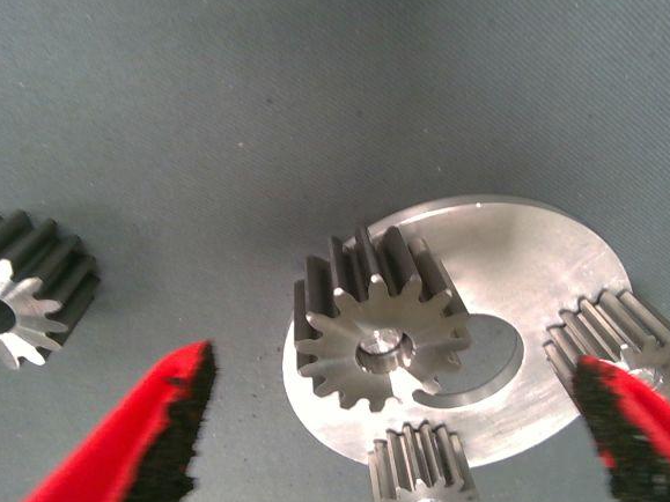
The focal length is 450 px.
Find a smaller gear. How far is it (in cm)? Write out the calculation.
Location: (424, 491)
Endpoints: (371, 487), (469, 469)
Size in the image = sqrt((469 - 371)**2 + (487 - 469)**2) = 100 px
Physical size ~ 4.3 cm
Distance from the camera = focal length * physical size / size in the image = 450 * 4.3 / 100 = 19.4 cm
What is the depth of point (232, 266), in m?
0.154
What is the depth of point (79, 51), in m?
0.117
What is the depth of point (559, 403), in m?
0.198
